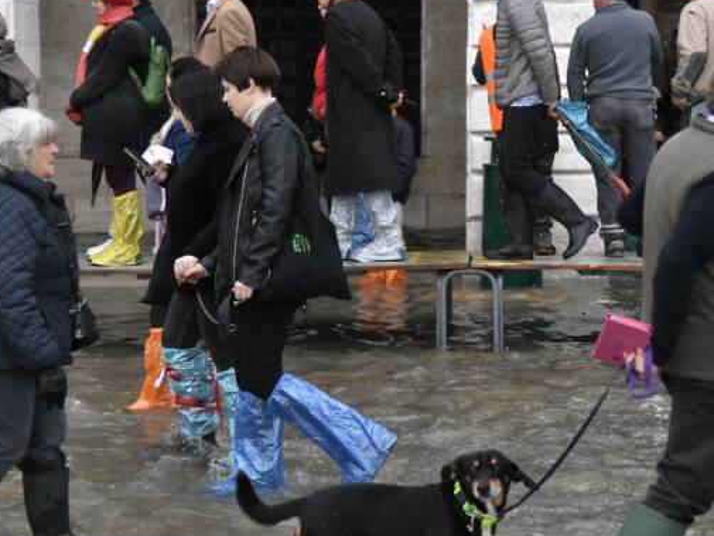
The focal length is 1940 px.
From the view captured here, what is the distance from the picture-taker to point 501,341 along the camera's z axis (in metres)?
11.7

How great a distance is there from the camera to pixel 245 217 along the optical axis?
7676 millimetres

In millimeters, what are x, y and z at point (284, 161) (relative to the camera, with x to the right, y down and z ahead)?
(-283, -417, 7615)

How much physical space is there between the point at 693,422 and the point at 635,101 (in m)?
6.90

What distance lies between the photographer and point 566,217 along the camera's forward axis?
11.8 metres

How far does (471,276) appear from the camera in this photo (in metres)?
15.4

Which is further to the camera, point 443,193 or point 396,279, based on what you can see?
point 443,193

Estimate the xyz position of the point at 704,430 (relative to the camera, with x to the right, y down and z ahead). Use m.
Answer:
(1.03, 0.48, 5.69)

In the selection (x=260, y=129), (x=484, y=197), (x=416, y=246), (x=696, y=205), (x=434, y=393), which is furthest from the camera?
(x=416, y=246)

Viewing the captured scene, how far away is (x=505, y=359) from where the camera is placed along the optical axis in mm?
11349

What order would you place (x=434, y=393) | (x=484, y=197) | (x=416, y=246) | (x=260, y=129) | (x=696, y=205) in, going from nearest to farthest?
(x=696, y=205) → (x=260, y=129) → (x=434, y=393) → (x=484, y=197) → (x=416, y=246)

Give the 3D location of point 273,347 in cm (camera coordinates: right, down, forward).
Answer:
(-33, 31, 768)

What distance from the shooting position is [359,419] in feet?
24.9

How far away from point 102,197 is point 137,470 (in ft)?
35.1

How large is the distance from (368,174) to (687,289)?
6.41 meters

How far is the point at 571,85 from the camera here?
1241 cm

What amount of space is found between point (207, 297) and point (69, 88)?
1099 centimetres

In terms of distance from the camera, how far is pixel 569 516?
7563 mm

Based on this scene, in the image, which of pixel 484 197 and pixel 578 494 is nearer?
pixel 578 494

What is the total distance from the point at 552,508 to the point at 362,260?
14.4ft

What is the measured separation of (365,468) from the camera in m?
7.55

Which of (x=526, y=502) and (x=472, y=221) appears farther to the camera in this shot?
(x=472, y=221)

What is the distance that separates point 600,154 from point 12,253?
5947mm
